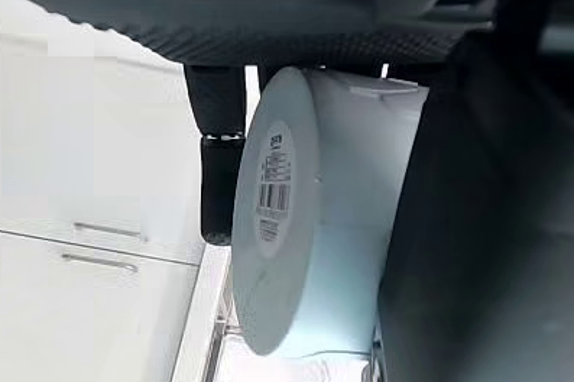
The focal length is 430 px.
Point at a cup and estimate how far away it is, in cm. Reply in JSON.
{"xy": [317, 214], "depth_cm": 7.0}
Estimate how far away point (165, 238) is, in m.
0.817
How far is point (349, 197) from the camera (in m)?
0.070
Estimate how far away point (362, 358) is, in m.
0.079
